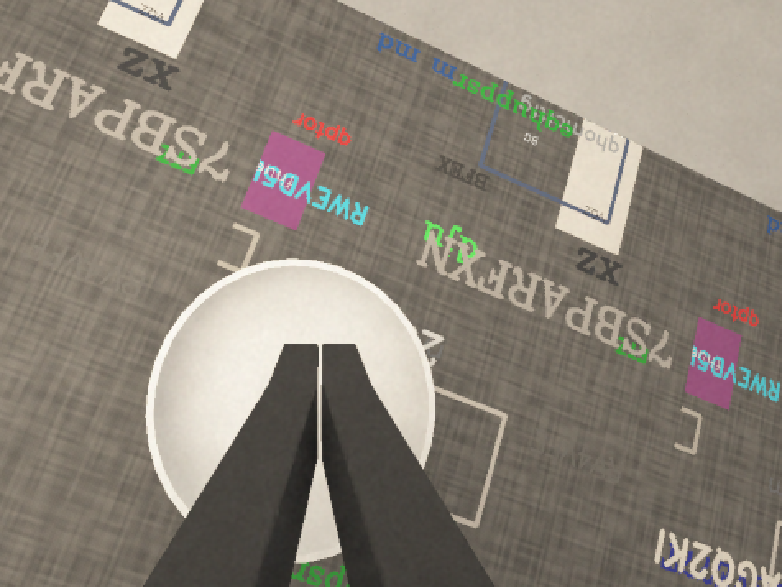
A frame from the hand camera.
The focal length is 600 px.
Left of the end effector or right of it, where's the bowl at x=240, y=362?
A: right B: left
B
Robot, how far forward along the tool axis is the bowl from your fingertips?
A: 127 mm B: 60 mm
A
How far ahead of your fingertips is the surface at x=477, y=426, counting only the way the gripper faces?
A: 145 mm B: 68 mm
A
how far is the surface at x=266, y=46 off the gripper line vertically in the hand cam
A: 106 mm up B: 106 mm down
A
